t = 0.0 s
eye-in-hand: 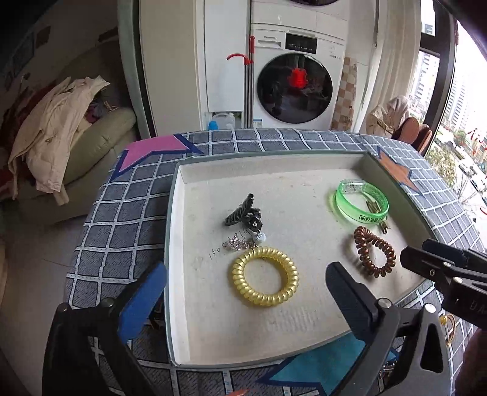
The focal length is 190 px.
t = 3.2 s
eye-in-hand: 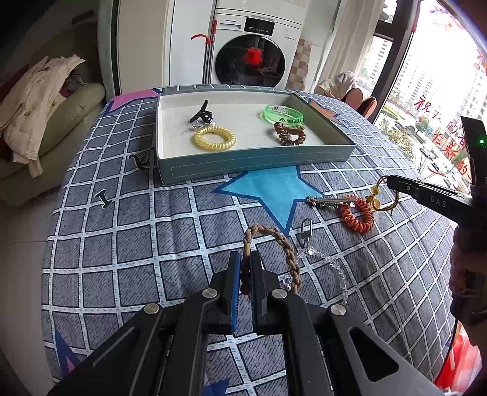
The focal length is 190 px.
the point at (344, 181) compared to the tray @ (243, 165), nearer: The tray @ (243, 165).
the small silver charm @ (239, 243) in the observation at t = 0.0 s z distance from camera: 18 centimetres.
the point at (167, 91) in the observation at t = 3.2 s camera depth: 36 centimetres.
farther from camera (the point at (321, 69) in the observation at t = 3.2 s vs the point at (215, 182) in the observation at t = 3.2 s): The point at (321, 69) in the observation at t = 3.2 s.
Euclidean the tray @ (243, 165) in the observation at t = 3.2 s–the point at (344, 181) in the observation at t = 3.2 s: 15 centimetres.
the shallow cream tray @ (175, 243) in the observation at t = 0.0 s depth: 16 centimetres.
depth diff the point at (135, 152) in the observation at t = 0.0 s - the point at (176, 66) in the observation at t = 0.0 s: -33 centimetres.
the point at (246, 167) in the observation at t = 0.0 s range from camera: 24 centimetres.
